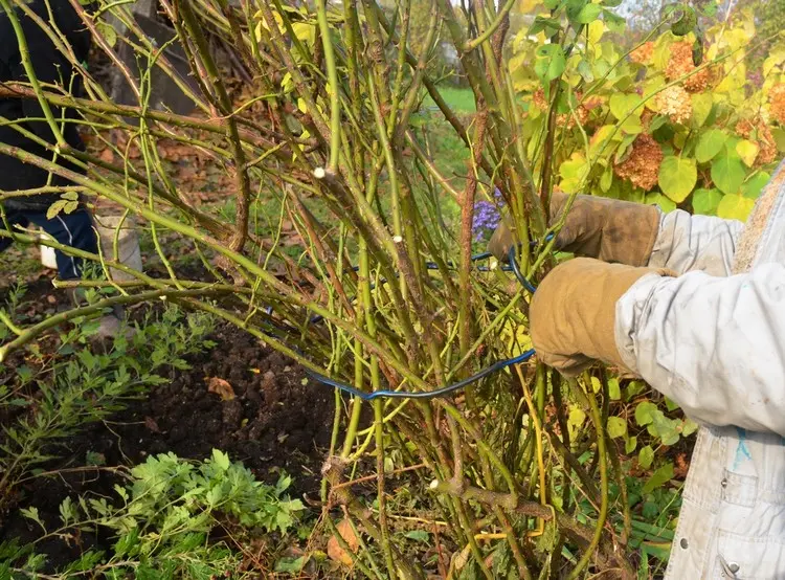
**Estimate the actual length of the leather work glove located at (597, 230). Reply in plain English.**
Maybe 0.24 m.

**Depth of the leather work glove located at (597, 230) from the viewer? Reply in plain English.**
Close to 1.58 m.

